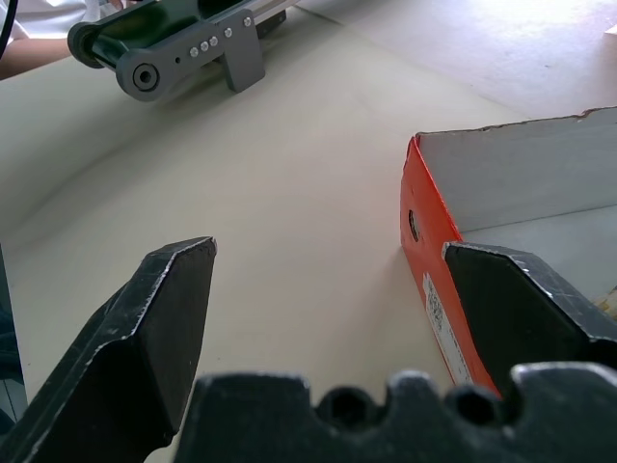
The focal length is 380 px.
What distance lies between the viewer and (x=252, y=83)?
1.185 feet

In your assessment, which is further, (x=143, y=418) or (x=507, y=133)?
(x=507, y=133)

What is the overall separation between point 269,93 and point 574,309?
12.95 inches

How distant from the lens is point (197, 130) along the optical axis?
326 millimetres

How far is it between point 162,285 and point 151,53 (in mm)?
263

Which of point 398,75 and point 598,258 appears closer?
point 598,258

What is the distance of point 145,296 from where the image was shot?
2.53 inches

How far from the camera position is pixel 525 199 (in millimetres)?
212

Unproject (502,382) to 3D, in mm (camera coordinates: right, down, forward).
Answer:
(41, 31, 77)

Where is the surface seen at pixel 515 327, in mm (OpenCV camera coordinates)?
(41, 19, 73)

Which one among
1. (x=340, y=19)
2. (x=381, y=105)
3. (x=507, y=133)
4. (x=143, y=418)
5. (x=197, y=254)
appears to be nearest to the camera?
(x=143, y=418)

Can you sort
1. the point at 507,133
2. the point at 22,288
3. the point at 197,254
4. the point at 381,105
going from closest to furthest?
the point at 197,254, the point at 507,133, the point at 22,288, the point at 381,105

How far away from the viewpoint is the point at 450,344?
0.136 metres

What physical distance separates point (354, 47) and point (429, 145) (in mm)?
252

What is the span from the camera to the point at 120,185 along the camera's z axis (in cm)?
29.0

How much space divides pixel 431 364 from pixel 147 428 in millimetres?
141

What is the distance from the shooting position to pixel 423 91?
1.051ft

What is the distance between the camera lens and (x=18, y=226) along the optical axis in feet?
0.897

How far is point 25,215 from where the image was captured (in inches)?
11.05

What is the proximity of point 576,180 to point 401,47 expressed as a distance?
0.750 feet

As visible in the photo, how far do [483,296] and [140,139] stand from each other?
0.317m

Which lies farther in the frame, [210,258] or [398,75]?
[398,75]

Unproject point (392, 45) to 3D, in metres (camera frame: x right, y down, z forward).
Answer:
(0.088, -0.182, 0.374)
